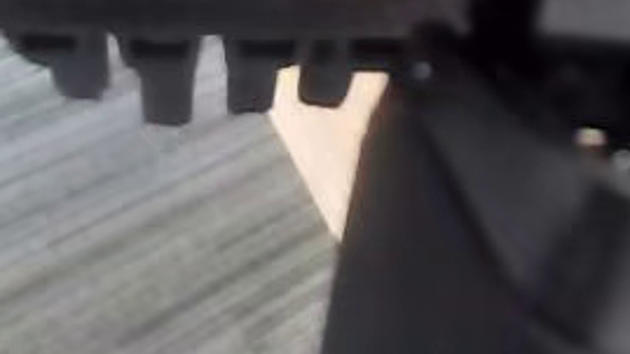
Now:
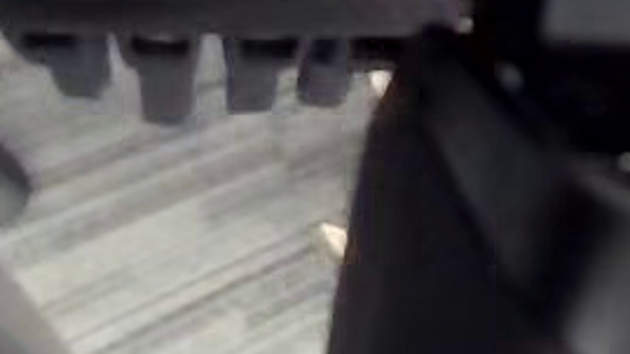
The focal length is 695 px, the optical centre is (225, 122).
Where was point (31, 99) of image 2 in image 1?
out of view
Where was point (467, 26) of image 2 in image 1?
on the gripper
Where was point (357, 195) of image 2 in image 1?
on the gripper
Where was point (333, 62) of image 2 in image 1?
on the gripper
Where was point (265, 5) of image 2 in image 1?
on the gripper
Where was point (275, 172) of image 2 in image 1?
out of view
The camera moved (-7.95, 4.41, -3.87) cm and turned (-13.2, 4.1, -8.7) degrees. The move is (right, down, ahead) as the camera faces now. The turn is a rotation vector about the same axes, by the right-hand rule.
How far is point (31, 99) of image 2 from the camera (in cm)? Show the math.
Same point in image 1: out of view, so can't triangulate
Depth ≈ 55.8 cm
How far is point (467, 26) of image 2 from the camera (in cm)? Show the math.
Same point in image 1: it moves with the camera, so can't triangulate
Depth ≈ 5.8 cm
